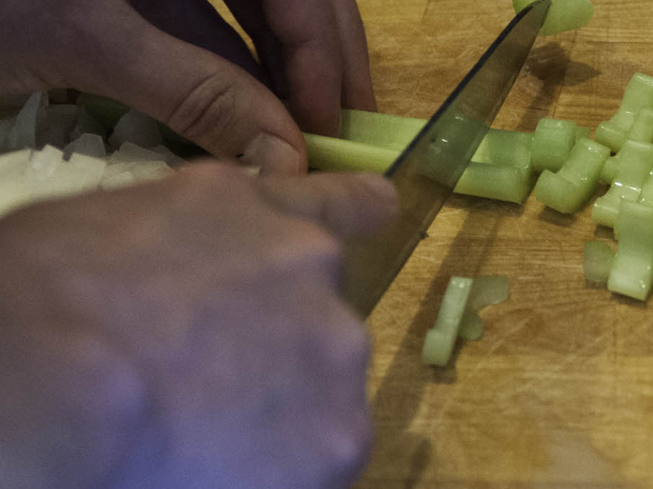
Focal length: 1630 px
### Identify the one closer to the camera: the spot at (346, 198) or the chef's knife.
The spot at (346, 198).

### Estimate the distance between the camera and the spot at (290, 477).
Around 15 inches.

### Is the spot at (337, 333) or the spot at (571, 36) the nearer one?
The spot at (337, 333).

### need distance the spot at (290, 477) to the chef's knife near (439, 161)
Around 6 inches.

